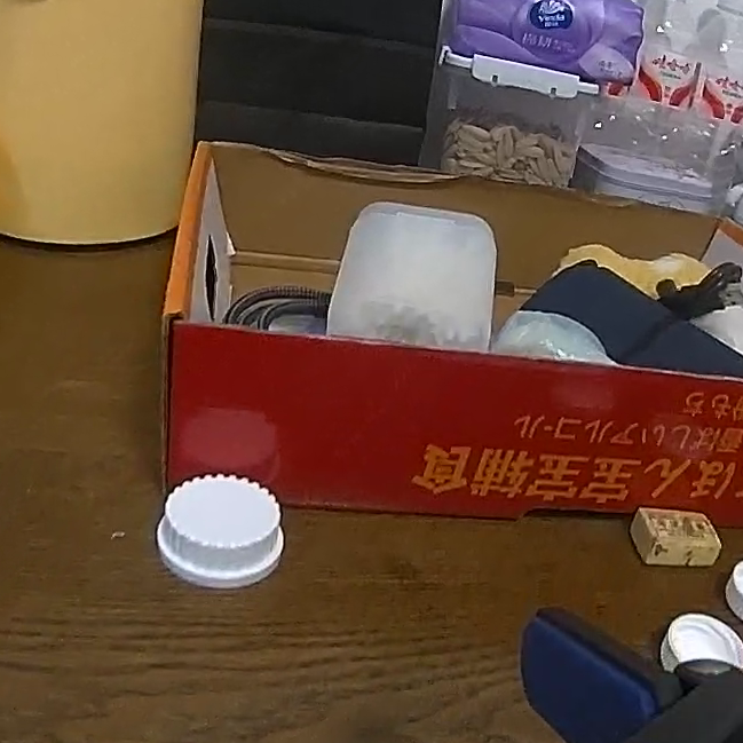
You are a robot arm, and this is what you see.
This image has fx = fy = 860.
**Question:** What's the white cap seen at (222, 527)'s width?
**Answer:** 39 mm

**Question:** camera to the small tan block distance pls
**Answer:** 288 mm

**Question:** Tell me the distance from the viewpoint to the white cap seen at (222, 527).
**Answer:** 268 mm

